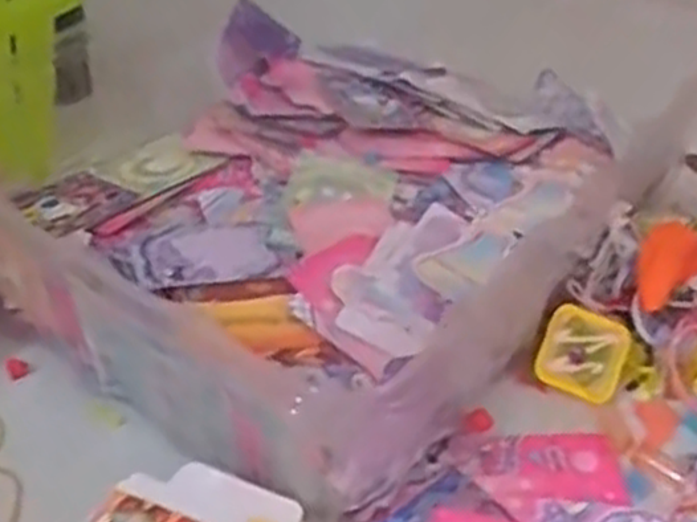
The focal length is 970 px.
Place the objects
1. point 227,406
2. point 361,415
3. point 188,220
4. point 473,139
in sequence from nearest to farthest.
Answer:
point 361,415, point 227,406, point 188,220, point 473,139

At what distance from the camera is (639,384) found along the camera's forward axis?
0.545 m

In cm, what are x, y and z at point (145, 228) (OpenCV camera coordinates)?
(-11.4, -1.8, 54.4)

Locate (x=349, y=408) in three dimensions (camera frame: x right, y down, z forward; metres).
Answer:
(0.000, 0.059, 0.390)

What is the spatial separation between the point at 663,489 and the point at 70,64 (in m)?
0.453

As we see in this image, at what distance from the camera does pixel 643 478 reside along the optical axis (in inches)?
19.41

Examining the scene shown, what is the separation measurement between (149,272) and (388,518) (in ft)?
0.560

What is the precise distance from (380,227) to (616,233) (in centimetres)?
14.0

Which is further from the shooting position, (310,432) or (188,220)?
(188,220)

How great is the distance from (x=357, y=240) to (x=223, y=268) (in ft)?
0.251

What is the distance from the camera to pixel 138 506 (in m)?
0.431

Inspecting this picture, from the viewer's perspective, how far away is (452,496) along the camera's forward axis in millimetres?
477

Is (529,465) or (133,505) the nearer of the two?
(133,505)

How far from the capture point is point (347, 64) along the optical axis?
0.690m

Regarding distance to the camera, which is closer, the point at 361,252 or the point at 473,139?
the point at 361,252

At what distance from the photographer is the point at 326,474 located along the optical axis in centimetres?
42.3

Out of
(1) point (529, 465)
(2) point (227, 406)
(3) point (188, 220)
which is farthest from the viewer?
(3) point (188, 220)

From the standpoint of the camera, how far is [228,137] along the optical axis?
0.624 metres

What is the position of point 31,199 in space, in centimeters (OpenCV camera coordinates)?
(-18.4, -3.6, 56.1)

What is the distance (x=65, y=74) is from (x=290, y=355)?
0.978ft

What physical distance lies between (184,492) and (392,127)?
286 mm

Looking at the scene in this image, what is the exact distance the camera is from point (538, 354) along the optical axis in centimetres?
53.4

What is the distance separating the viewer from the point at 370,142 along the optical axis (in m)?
0.615
